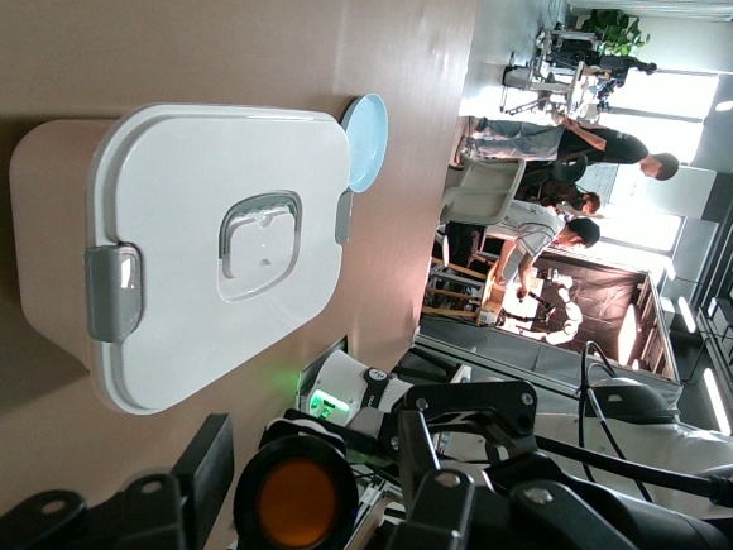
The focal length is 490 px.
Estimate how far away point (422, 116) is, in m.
1.200
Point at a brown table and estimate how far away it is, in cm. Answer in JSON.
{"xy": [192, 19], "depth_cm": 50.6}
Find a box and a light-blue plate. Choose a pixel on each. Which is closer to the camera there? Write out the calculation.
Box: at (211, 253), depth ≈ 38.6 cm
Light-blue plate: at (367, 143), depth ≈ 93.0 cm
Compare the depths: 38.6 < 93.0
Answer: box
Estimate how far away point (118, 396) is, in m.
0.345
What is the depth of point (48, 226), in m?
0.339
